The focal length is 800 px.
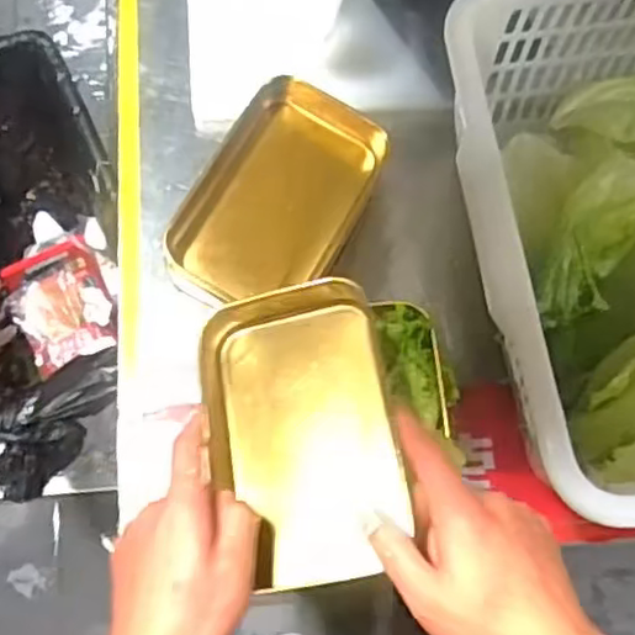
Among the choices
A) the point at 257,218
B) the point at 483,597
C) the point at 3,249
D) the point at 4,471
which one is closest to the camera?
the point at 483,597

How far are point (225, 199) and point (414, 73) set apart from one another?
0.816ft

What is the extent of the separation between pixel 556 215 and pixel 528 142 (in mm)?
88

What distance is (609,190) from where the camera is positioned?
22.83 inches

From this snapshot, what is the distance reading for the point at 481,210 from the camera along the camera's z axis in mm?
536

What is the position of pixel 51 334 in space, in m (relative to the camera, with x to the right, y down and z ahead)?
(-0.418, 0.027, 1.243)

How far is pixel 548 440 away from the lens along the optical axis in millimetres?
491

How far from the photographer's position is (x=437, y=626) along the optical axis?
0.384 metres

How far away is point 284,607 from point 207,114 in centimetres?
91.5

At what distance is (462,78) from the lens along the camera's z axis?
1.869 feet

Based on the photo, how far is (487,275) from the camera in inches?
20.52

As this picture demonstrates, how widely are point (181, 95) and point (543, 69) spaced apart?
0.320 metres

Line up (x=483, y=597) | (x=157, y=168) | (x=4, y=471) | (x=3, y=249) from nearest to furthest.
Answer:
(x=483, y=597) < (x=157, y=168) < (x=4, y=471) < (x=3, y=249)

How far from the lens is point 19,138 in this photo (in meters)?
1.205

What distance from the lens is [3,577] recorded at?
1352 millimetres

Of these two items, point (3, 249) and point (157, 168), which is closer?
point (157, 168)

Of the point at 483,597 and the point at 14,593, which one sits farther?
the point at 14,593

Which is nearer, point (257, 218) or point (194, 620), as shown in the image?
point (194, 620)

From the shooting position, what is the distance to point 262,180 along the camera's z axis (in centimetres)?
61.5

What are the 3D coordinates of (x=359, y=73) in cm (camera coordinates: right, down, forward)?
(3.8, -22.2, 73.1)

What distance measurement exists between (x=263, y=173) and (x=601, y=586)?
1.268 m

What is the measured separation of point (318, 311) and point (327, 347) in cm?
2.3

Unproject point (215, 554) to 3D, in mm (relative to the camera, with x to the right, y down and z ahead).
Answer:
(-53, 122, 411)
